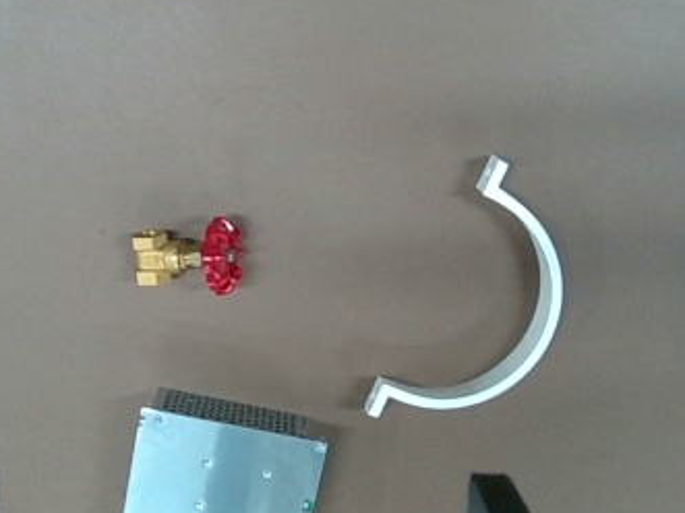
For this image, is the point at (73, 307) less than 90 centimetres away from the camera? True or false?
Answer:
True
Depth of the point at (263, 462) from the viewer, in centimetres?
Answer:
55.8 centimetres or so.
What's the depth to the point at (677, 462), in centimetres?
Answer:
Roughly 62.1 centimetres from the viewpoint.
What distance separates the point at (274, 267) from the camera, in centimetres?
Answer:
It's roughly 56.6 centimetres from the lens.
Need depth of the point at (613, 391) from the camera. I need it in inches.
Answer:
It's 23.8 inches away.
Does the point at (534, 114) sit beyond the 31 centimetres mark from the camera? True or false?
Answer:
True
